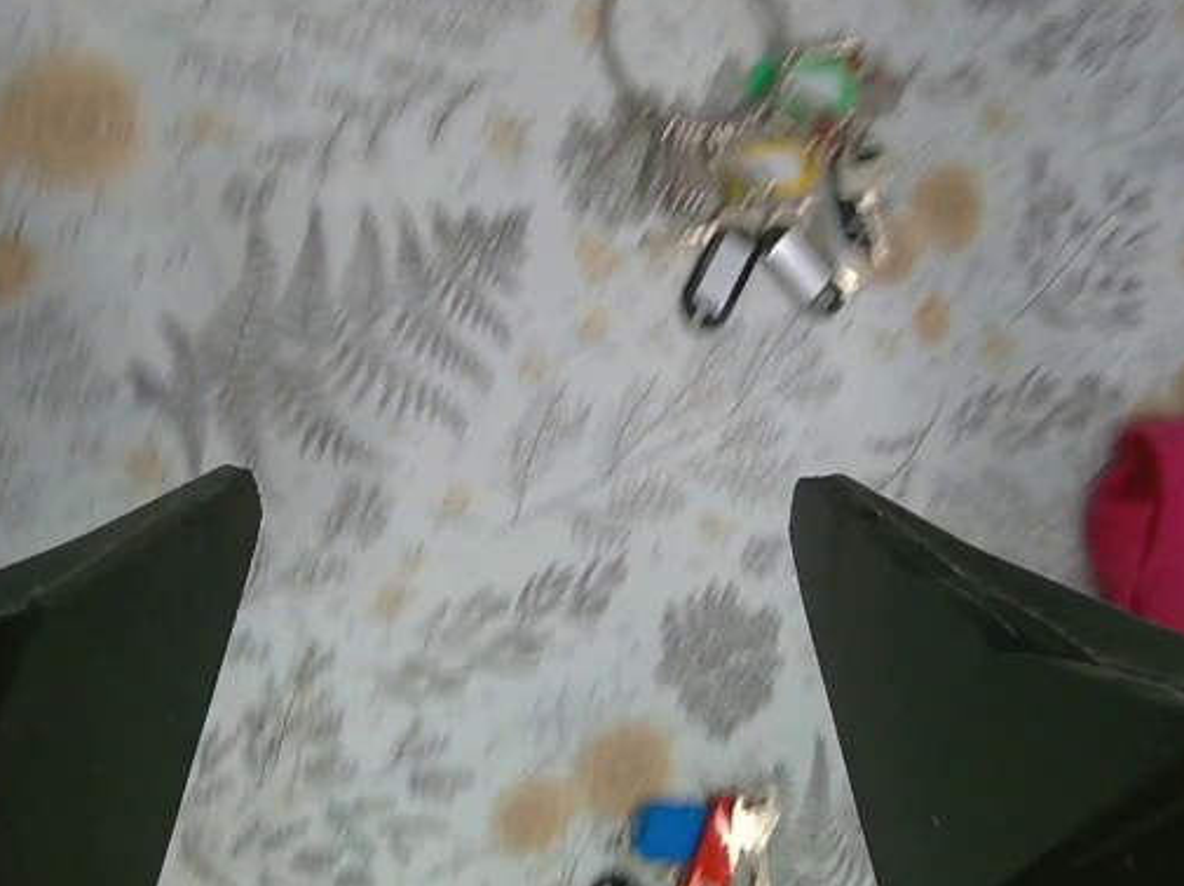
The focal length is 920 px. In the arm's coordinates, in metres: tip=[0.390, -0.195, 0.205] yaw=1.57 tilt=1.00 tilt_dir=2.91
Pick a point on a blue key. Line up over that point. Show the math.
Blue key: pixel (664, 828)
Where the gripper would land: (345, 471)
Error right in the image ≈ 0.126 m
Error up in the image ≈ -0.141 m
Image right, in the arm's axes = (cos(yaw), sin(yaw)) = (cos(1.57), sin(1.57)) = (0.001, 1.000)
Image up, in the arm's axes = (-sin(yaw), cos(yaw)) = (-1.000, 0.001)
Move = error right × image right + error up × image up = 0.126 × (0.001, 1.000) + (-0.141) × (-1.000, 0.001) = (0.141, 0.126) m
New position = tip + move = (0.390, -0.195) + (0.141, 0.126) = (0.531, -0.069) m
Length of the move = √(0.141² + 0.126²) = 0.189 m
Already lined up (within 0.02 m)? 0.189 ≥ 0.02, so no
